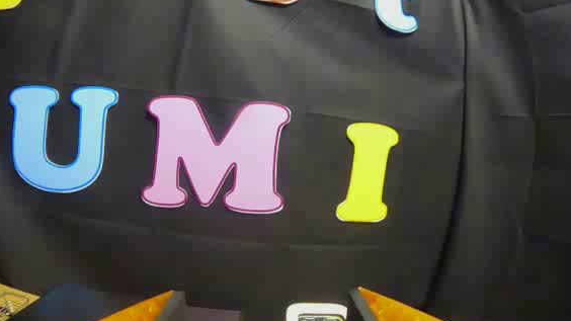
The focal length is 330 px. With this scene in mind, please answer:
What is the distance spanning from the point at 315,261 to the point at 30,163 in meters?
0.828

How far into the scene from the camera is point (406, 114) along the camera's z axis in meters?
0.909

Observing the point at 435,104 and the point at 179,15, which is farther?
the point at 435,104

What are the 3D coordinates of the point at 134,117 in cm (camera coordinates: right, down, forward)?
(-37.5, -12.2, 75.8)

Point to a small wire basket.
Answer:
(6, 303)

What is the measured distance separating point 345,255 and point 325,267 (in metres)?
0.067

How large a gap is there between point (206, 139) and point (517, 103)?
3.037ft

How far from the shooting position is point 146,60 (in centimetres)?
76.3

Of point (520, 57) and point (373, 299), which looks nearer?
point (373, 299)

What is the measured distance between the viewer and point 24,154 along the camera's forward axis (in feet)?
2.267

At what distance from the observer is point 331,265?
33.47 inches

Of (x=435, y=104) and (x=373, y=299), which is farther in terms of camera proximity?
(x=435, y=104)

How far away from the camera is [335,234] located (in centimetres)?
85.4

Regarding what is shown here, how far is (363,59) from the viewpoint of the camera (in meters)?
0.889

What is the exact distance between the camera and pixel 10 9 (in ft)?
2.142

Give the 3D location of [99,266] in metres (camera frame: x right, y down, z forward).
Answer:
(-0.484, 0.324, 0.733)

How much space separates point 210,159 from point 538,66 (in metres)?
1.026

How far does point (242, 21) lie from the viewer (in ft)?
2.671
